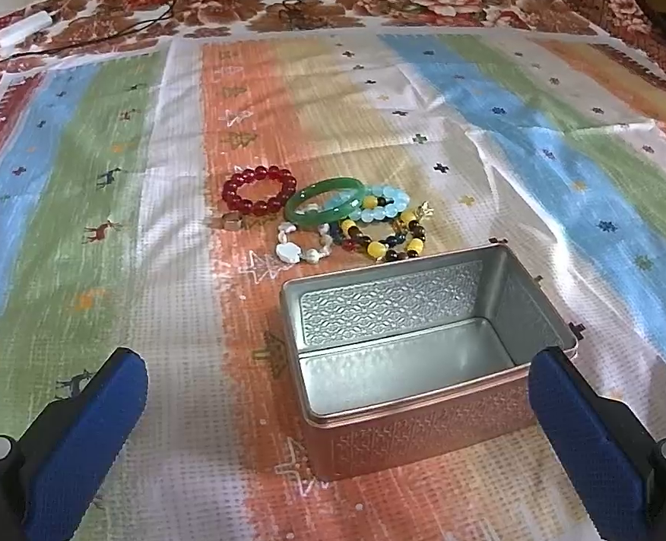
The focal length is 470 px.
Which one is closer up, the spot at pixel (209, 517) or the spot at pixel (35, 229)? Answer: The spot at pixel (209, 517) is the nearer one.
Depth of the spot at pixel (60, 343) from the viewer? (in centimeters) Answer: I'd estimate 29 cm.
Next, the distance between the spot at pixel (553, 33) and the spot at pixel (370, 424). (in centimeters) Answer: About 103 cm, straight-line.
Give me the range from the camera to the spot at pixel (370, 424). (in centimeters) Answer: Its depth is about 20 cm.
Work out how far the spot at pixel (553, 33) is from the camera's viewpoint. (in centimeters) Answer: It's roughly 88 cm from the lens.
How far is the spot at pixel (209, 517) from the spot at pixel (137, 336)? (in centimeters) Answer: About 14 cm, straight-line.
How far from the camera would you say the spot at pixel (137, 336) is? (in centimeters) Answer: I'd say 30 cm.
